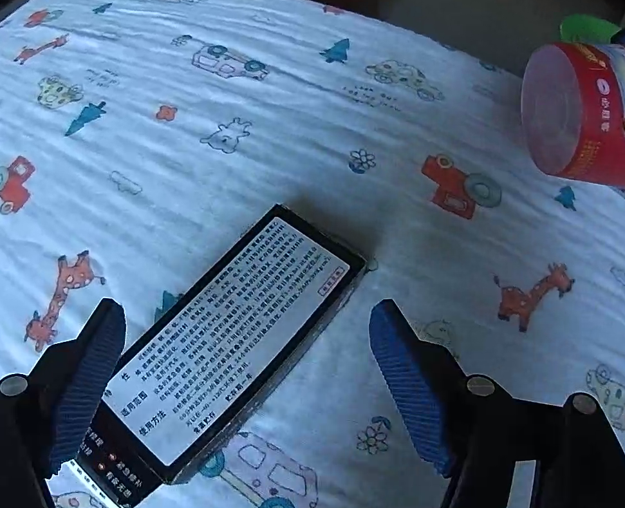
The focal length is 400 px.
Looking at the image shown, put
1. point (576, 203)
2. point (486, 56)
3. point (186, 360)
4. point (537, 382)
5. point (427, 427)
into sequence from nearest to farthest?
point (427, 427)
point (186, 360)
point (537, 382)
point (576, 203)
point (486, 56)

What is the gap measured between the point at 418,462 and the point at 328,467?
0.035 meters

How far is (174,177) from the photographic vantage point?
0.607 feet

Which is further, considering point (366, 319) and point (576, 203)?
point (576, 203)

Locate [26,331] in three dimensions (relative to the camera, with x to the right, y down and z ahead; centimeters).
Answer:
(-12.6, 4.0, 14.4)

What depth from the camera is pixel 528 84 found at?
0.152m

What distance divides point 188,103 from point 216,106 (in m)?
0.018

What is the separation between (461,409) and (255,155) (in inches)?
6.09

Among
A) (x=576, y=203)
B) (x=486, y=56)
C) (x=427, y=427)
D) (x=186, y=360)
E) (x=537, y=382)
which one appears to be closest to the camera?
(x=427, y=427)

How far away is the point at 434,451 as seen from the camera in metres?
0.077

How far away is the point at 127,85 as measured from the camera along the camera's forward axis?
0.704 ft

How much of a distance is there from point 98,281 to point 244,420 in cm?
8.9

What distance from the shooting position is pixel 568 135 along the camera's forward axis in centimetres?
12.8

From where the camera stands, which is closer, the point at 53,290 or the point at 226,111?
the point at 53,290

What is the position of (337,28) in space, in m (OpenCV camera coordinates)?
(0.023, -0.157, 0.249)

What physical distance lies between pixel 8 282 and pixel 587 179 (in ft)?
0.884

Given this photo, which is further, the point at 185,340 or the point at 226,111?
the point at 226,111

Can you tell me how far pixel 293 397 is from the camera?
0.476 ft

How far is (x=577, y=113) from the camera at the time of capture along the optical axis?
118 millimetres

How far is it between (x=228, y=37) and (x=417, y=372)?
0.243 meters

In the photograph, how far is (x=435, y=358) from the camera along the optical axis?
0.094 metres

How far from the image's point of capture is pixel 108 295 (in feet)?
0.512

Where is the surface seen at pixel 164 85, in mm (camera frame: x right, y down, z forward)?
(-89, -102, 215)
